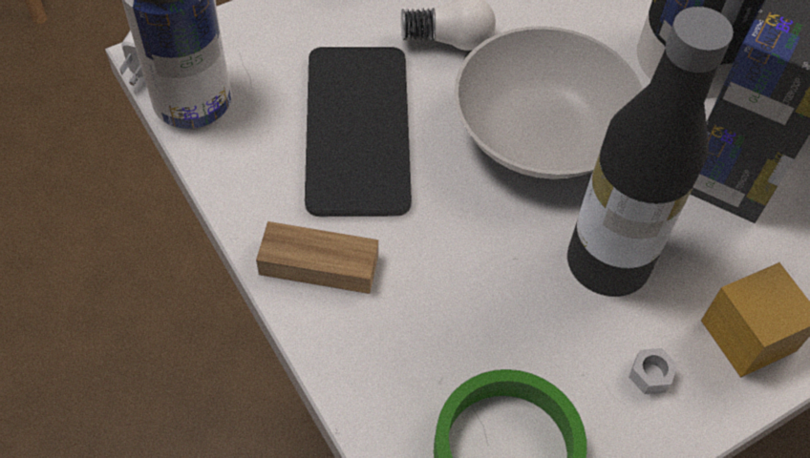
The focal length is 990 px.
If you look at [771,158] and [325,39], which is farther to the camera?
[325,39]

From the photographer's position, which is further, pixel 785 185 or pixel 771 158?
pixel 785 185

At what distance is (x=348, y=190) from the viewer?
0.712 metres

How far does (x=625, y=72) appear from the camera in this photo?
74.1 centimetres

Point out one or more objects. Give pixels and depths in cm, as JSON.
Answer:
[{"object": "block", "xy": [758, 319], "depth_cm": 62.3}, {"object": "bottle", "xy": [650, 161], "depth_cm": 55.9}]

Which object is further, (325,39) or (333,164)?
(325,39)

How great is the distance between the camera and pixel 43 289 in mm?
1597

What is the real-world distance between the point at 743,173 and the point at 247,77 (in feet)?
1.244

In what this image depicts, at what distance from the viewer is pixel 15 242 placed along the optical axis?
164.2 cm

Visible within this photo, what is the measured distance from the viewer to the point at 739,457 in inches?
58.39

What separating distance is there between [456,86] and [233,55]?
0.621ft

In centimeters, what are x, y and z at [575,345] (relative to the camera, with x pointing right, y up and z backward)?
(11.4, -7.8, -66.0)

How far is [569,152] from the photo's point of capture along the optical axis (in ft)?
2.437

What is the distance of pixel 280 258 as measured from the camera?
666 mm

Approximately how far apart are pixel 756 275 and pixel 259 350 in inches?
40.62

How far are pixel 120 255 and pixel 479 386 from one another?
1145mm

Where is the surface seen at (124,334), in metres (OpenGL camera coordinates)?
(-0.443, -0.167, -1.559)

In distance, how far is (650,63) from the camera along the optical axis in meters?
0.780
